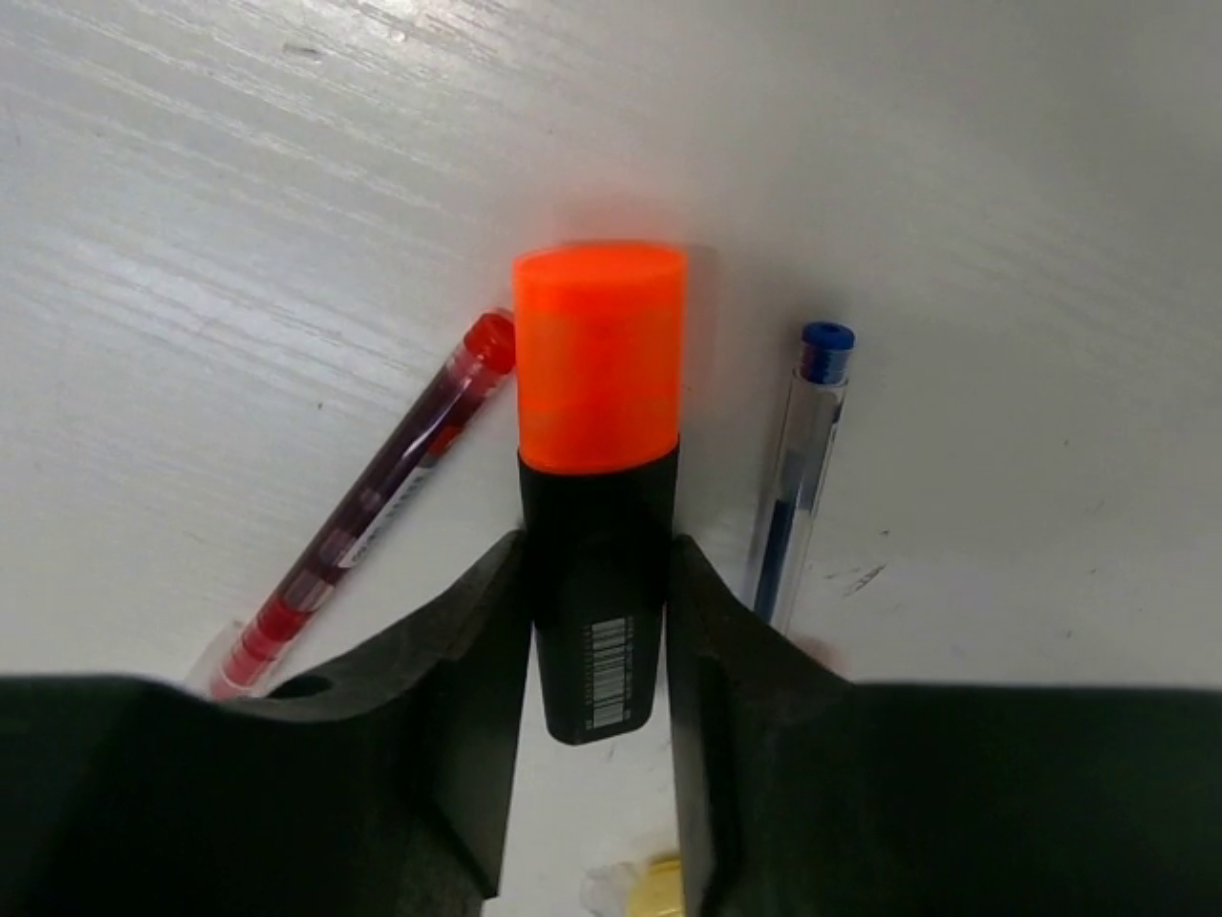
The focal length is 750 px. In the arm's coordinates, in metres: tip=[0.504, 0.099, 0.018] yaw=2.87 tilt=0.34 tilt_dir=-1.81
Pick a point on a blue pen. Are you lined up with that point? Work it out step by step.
Blue pen: pixel (799, 476)
Where the gripper would land: (598, 549)
Gap right in the image ≈ 0.036 m
Gap up in the image ≈ 0.020 m
Image right, in the arm's axes = (cos(yaw), sin(yaw)) = (cos(2.87), sin(2.87)) = (-0.963, 0.268)
Image up, in the arm's axes = (-sin(yaw), cos(yaw)) = (-0.268, -0.963)
Move = gap right · image right + gap up · image up = 0.036 · (-0.963, 0.268) + 0.020 · (-0.268, -0.963) = (-0.040, -0.010) m
Goal = tip + move = (0.504, 0.099) + (-0.040, -0.010) = (0.464, 0.089) m
Distance to move = √((-0.040)² + (-0.010)²) = 0.041 m
Lined up (within 0.02 m)? 0.041 ≥ 0.02, so no
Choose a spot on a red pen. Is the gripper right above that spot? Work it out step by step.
Red pen: pixel (371, 507)
Where the gripper would land: (598, 549)
Gap right in the image ≈ -0.042 m
Gap up in the image ≈ 0.013 m
Image right, in the arm's axes = (cos(yaw), sin(yaw)) = (cos(2.87), sin(2.87)) = (-0.963, 0.268)
Image up, in the arm's axes = (-sin(yaw), cos(yaw)) = (-0.268, -0.963)
Move = gap right · image right + gap up · image up = -0.042 · (-0.963, 0.268) + 0.013 · (-0.268, -0.963) = (0.037, -0.024) m
Goal = tip + move = (0.504, 0.099) + (0.037, -0.024) = (0.541, 0.075) m
Distance to move = √(0.037² + (-0.024)²) = 0.044 m
Lined up (within 0.02 m)? 0.044 ≥ 0.02, so no
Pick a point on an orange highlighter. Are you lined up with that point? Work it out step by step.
Orange highlighter: pixel (598, 354)
Where the gripper would land: (598, 549)
Gap right in the image ≈ 0.002 m
Gap up in the image ≈ 0.050 m
Image right, in the arm's axes = (cos(yaw), sin(yaw)) = (cos(2.87), sin(2.87)) = (-0.963, 0.268)
Image up, in the arm's axes = (-sin(yaw), cos(yaw)) = (-0.268, -0.963)
Move = gap right · image right + gap up · image up = 0.002 · (-0.963, 0.268) + 0.050 · (-0.268, -0.963) = (-0.015, -0.048) m
Goal = tip + move = (0.504, 0.099) + (-0.015, -0.048) = (0.489, 0.051) m
Distance to move = √((-0.015)² + (-0.048)²) = 0.050 m
Lined up (within 0.02 m)? 0.050 ≥ 0.02, so no
